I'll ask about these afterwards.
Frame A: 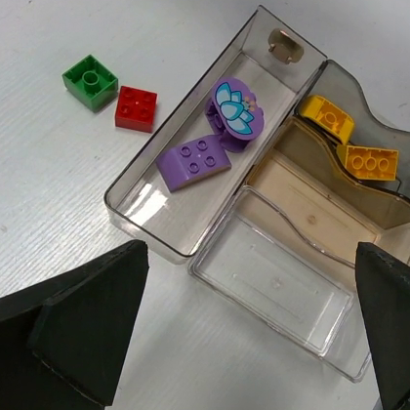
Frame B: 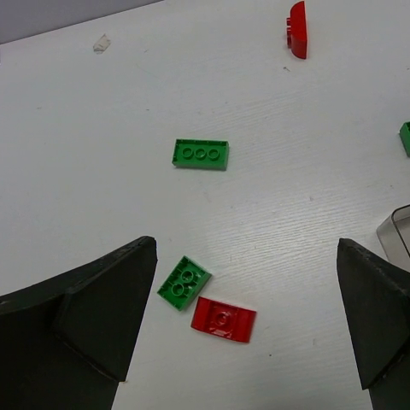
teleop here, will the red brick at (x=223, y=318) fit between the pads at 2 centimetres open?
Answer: No
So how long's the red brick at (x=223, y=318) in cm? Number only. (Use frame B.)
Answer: 5.9
